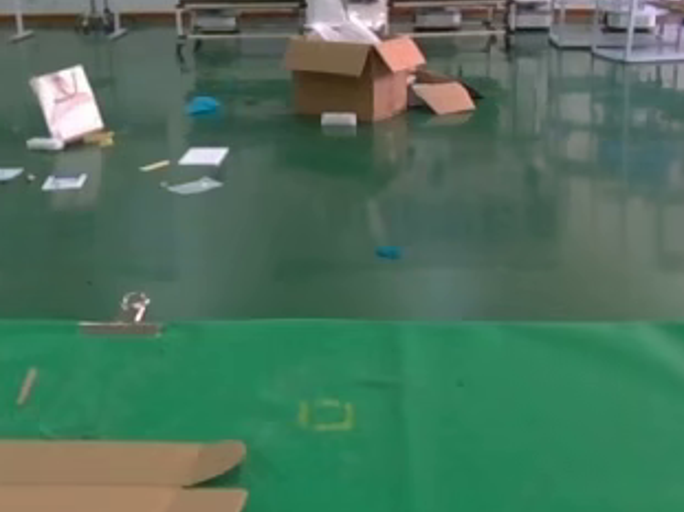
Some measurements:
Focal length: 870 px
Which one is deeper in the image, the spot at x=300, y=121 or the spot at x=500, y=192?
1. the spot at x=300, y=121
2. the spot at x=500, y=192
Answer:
1
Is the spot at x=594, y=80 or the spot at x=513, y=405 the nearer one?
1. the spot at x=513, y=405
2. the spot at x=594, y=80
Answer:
1
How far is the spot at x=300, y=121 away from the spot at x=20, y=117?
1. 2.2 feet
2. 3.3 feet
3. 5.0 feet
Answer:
3
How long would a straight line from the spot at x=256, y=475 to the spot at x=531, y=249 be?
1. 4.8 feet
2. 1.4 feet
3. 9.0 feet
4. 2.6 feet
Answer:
3
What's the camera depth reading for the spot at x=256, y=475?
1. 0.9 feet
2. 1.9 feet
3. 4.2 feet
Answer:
2
